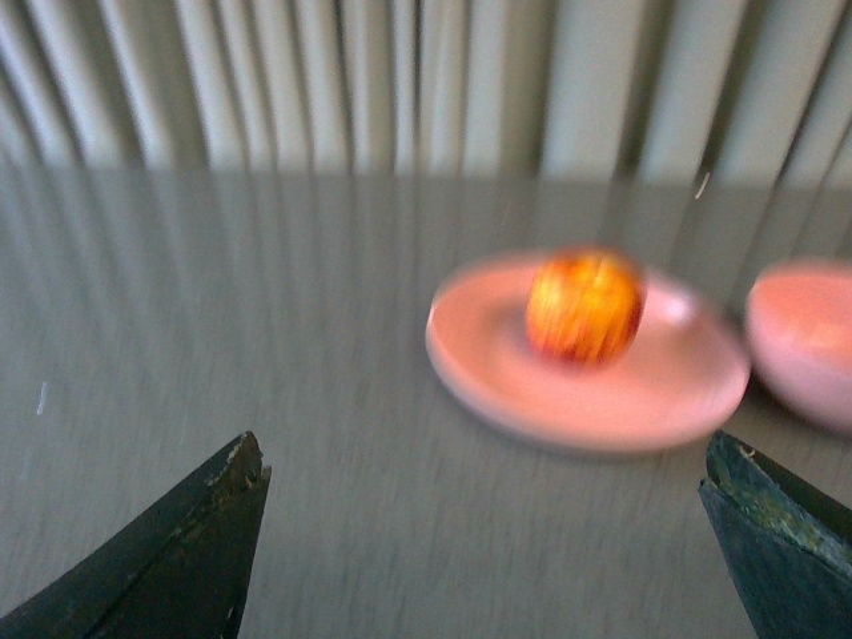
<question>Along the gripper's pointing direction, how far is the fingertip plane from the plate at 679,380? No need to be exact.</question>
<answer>0.19 metres</answer>
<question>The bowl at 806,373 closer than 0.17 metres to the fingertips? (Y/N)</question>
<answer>N</answer>
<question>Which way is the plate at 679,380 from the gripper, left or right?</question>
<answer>right</answer>
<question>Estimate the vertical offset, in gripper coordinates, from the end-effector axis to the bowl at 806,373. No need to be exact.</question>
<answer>down 0.09 metres</answer>
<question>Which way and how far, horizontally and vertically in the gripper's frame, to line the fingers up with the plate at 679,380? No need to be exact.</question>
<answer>right 0.15 metres / down 0.12 metres</answer>
